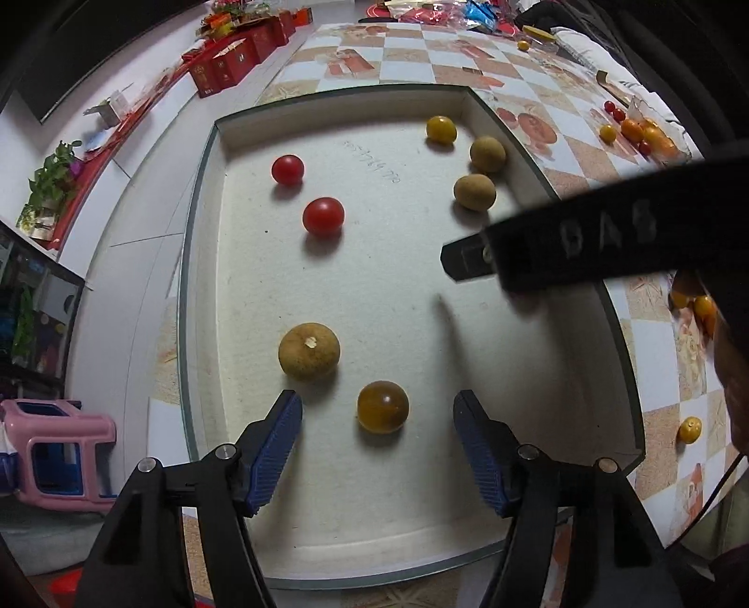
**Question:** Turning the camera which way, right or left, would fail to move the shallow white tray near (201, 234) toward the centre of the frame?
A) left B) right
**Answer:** B

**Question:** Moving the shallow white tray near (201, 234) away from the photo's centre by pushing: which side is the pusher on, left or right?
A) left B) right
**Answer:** B

